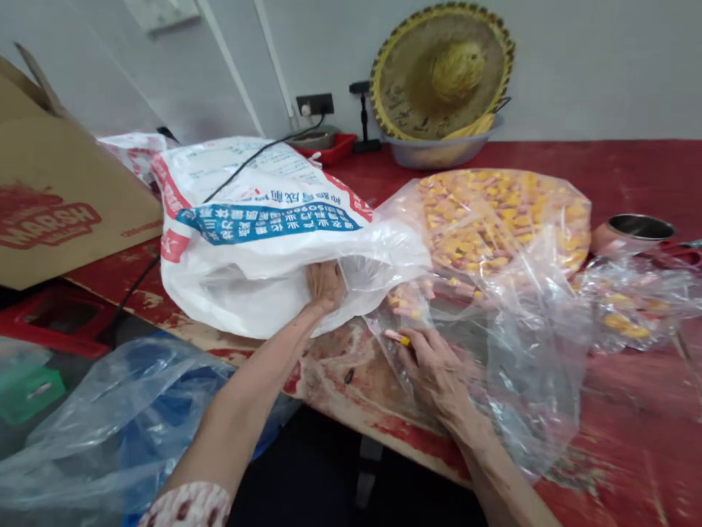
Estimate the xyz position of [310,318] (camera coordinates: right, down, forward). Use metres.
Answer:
(-0.066, 0.117, 0.362)

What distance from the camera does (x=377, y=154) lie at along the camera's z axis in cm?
96.9

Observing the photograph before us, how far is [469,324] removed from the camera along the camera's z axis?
397 mm

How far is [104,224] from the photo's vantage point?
580mm

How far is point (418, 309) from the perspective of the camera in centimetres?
41.2

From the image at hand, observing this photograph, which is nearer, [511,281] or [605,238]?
[511,281]

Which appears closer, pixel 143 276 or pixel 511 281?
pixel 511 281

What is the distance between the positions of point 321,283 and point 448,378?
0.26m

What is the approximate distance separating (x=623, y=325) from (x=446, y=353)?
25.5 centimetres

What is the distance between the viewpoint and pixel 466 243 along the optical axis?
0.50m

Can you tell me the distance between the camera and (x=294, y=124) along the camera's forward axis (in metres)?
1.07

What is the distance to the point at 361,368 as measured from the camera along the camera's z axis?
14.35 inches

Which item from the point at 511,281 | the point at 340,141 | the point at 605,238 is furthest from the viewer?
the point at 340,141

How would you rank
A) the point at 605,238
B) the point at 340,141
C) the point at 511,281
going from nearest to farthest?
the point at 511,281 < the point at 605,238 < the point at 340,141

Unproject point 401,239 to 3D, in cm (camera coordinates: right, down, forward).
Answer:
(9.0, -5.8, 42.8)

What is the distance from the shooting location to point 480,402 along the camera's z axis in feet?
1.07

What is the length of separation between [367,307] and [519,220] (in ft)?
1.24

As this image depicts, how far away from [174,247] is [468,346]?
55.0 cm

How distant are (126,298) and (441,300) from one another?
72.1 centimetres

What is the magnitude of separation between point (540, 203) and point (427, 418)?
520 mm

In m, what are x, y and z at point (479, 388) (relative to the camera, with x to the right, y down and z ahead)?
(0.179, 0.233, 0.337)

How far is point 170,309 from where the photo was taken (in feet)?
1.60
